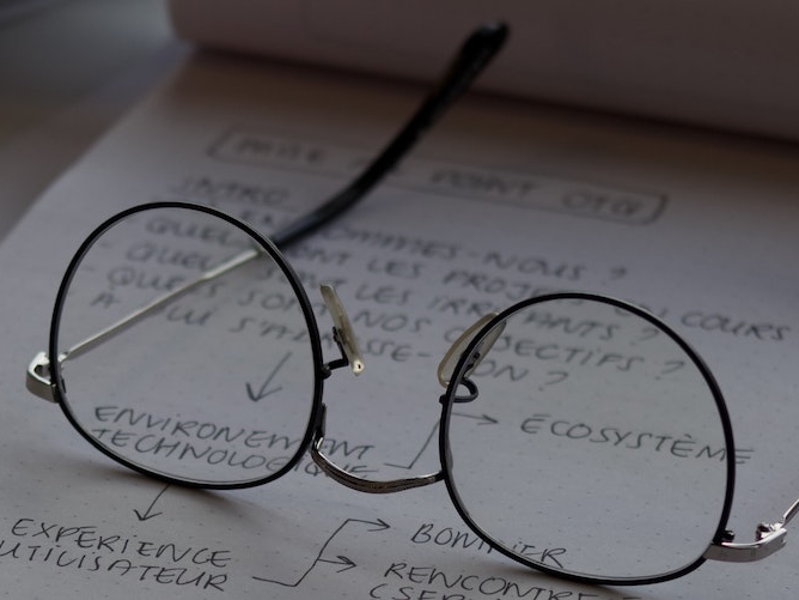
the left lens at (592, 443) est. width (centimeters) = 5.2
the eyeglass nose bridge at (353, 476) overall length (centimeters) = 2.1
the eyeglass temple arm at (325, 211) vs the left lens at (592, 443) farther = eyeglass temple arm
